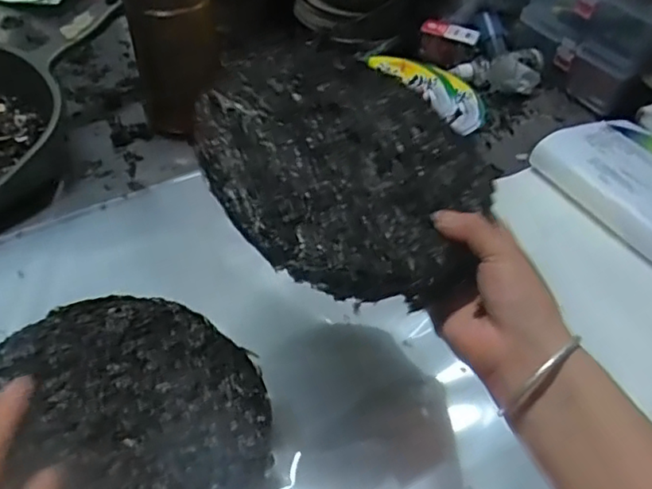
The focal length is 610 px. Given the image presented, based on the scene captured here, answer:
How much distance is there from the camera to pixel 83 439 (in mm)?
376

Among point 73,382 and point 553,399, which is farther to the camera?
point 73,382

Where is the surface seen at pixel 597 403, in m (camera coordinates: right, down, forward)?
(0.143, 0.084, 0.320)

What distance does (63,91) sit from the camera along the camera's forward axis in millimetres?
638

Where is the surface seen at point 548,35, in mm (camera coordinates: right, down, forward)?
(282, -266, 770)

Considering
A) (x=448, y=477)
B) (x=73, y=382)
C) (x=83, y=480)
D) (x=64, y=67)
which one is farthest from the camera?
(x=64, y=67)

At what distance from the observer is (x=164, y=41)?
0.62m

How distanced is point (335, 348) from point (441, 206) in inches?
9.64

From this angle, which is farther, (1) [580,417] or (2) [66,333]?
(2) [66,333]

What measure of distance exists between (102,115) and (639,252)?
0.58 metres

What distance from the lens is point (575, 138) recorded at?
0.66 meters

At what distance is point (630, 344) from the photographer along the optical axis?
1.832 feet

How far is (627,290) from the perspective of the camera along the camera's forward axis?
22.33 inches

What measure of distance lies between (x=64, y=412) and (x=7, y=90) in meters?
0.45

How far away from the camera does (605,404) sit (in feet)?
1.05

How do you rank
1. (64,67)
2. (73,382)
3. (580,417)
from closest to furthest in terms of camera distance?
(580,417)
(73,382)
(64,67)

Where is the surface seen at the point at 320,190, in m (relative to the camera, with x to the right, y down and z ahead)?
(-0.003, -0.032, 0.360)

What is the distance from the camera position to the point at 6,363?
409 mm

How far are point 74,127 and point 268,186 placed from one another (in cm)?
39.1

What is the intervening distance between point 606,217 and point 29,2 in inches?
31.22

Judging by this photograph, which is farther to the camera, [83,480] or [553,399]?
[83,480]

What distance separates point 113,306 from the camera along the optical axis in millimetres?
439

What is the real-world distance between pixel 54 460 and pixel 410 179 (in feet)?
0.92
